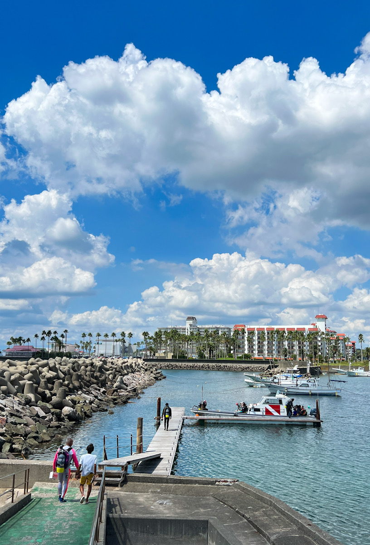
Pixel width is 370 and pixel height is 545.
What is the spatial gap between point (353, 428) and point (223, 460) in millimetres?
18920

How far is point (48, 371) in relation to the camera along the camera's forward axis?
46.5 m

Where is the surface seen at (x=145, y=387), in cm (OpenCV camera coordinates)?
(-740, 2145, 7750)

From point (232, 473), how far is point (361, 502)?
7.14 meters

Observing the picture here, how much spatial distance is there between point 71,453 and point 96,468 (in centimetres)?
141

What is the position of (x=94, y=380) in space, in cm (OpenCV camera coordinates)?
(-1261, 1509, 5819)

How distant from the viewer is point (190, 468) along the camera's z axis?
25.9 metres

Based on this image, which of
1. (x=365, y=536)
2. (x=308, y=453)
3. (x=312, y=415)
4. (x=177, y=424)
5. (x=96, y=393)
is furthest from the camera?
(x=96, y=393)

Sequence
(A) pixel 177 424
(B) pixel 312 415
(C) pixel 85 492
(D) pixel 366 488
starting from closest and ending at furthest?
(C) pixel 85 492, (D) pixel 366 488, (A) pixel 177 424, (B) pixel 312 415

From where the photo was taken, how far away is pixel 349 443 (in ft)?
111

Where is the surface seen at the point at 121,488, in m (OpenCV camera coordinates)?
(-2.33, 7.87, 15.16)

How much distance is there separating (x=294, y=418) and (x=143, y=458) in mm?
22809

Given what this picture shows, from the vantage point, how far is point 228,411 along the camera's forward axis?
4231 cm

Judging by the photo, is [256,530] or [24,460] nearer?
[256,530]

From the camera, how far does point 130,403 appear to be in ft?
179

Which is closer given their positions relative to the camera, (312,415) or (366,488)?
(366,488)

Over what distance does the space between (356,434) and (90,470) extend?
31269 mm

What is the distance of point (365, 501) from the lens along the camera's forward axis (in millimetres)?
20703

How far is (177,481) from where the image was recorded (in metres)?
15.5

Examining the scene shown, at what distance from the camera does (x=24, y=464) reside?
15.2 m

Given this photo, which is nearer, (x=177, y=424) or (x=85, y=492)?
(x=85, y=492)

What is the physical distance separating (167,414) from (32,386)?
14745mm

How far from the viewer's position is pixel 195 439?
33938 mm
